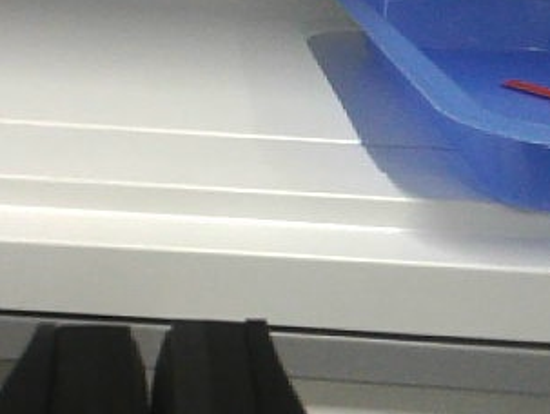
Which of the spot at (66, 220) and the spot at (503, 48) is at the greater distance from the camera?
spot at (503, 48)
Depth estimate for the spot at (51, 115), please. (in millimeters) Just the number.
341
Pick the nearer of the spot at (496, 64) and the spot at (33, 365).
spot at (33, 365)
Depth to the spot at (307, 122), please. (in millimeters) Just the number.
360
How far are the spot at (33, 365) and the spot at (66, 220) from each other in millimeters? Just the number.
169
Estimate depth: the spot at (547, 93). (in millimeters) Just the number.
412
